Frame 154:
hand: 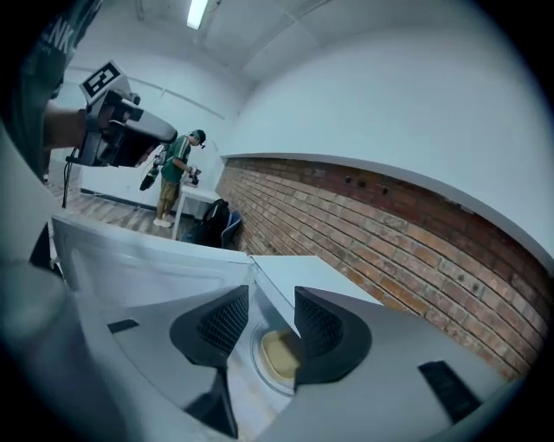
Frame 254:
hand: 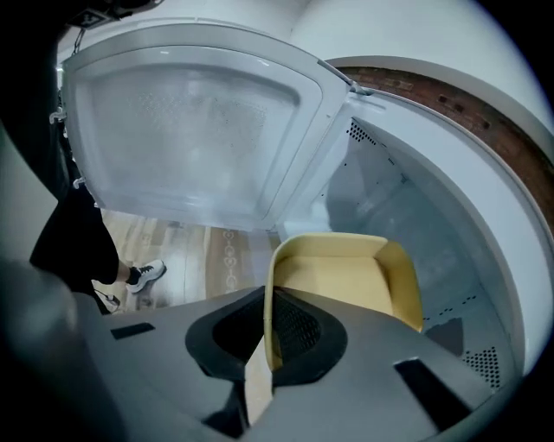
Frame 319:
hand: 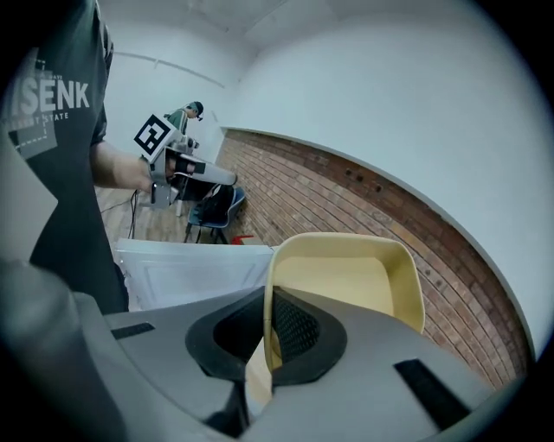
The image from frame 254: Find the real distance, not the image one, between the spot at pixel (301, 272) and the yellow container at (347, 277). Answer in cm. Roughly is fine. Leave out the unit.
6

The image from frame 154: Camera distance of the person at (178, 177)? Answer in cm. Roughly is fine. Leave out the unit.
160

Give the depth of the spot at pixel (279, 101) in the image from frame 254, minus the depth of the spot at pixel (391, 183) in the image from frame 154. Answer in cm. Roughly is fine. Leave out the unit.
-38

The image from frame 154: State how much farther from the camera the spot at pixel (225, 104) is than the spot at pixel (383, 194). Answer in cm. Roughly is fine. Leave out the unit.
142

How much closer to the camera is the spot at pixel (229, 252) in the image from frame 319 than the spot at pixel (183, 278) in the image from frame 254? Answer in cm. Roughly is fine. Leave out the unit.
45

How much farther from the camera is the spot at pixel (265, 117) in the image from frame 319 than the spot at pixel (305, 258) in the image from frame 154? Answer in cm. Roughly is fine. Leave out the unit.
64

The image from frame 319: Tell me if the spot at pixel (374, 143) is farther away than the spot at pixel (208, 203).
no

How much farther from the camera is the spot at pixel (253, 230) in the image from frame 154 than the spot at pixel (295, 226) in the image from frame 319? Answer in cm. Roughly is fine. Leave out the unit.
21

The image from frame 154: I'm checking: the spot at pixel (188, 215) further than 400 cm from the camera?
no

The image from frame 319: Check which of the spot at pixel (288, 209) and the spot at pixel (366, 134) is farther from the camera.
spot at pixel (288, 209)

